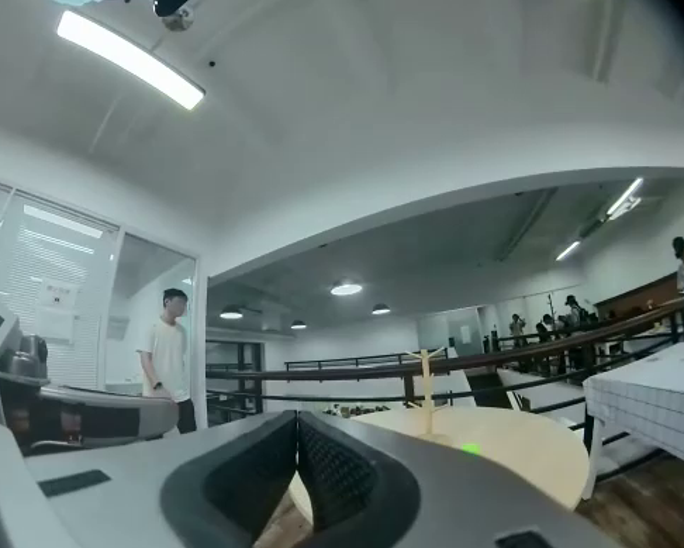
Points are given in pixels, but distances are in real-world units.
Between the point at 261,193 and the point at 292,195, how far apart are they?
1.604ft

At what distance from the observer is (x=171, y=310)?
5.350 feet

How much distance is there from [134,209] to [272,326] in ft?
13.806

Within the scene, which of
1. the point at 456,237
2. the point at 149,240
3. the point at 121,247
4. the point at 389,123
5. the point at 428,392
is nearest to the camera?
the point at 428,392

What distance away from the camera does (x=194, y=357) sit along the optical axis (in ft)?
5.736

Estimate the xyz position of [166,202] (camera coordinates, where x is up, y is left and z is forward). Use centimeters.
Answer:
(86.1, 184.5, 182.3)

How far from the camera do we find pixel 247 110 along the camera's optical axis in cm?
179.7

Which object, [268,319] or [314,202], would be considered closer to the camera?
[314,202]

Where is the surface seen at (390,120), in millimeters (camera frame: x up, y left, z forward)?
(1527, -523, 1967)

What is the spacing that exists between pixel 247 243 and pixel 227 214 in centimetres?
73.7

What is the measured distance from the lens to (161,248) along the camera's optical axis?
1.677 m

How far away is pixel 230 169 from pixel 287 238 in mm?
1426

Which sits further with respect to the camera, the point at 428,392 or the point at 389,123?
the point at 389,123

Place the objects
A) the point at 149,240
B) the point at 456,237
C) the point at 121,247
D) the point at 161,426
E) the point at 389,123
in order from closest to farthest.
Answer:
the point at 161,426, the point at 121,247, the point at 149,240, the point at 389,123, the point at 456,237

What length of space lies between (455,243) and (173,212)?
516.6 centimetres

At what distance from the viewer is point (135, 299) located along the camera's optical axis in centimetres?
135.1

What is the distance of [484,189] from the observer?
1443 millimetres

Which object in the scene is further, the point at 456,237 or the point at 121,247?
the point at 456,237

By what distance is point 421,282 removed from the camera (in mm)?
5943

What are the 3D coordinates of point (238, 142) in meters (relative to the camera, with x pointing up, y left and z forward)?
(1.532, 1.099, 2.095)

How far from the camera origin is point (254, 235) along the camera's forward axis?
6.822 feet

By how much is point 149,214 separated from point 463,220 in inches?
192.38

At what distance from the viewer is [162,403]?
0.381ft
